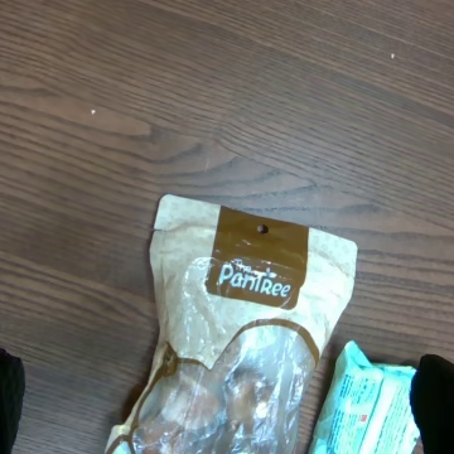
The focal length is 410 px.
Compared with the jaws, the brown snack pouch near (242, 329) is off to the right.
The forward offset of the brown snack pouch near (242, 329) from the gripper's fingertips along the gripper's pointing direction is 15 centimetres.
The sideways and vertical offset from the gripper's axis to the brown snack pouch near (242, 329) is 2 centimetres right and 12 centimetres down.
